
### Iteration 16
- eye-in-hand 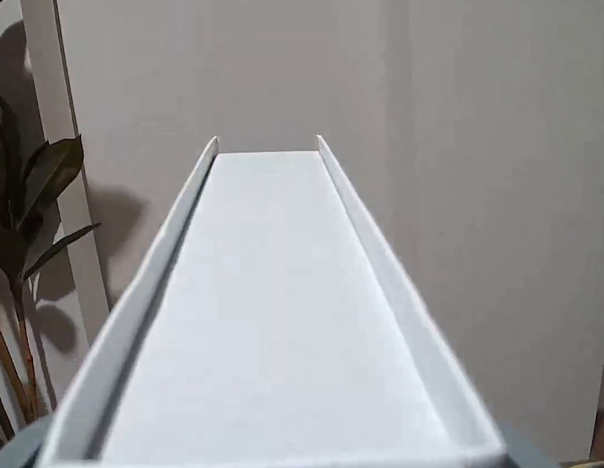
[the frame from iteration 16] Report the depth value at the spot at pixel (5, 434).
1.25 m.

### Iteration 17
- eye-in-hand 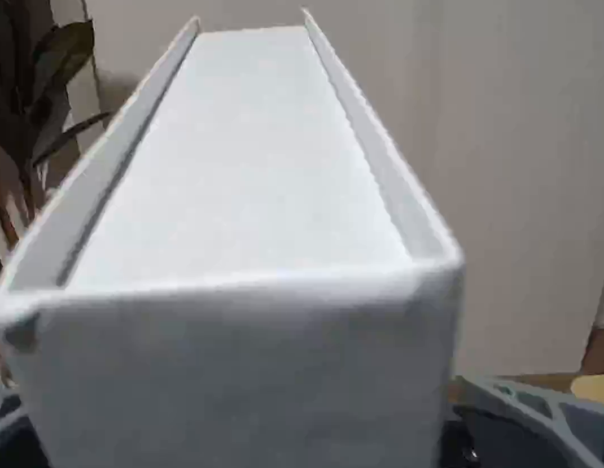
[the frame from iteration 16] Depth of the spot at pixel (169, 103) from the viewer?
The depth is 1.33 m.
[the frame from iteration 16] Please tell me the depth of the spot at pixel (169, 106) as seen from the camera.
Approximately 1.33 m.
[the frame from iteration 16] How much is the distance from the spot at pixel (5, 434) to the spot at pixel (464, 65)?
Around 1.36 m.
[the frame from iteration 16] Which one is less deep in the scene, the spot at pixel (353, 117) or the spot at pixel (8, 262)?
It's the spot at pixel (8, 262).
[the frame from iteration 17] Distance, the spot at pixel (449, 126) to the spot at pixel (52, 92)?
Close to 0.86 m.
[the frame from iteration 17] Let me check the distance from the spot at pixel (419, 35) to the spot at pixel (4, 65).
That's roughly 0.92 m.
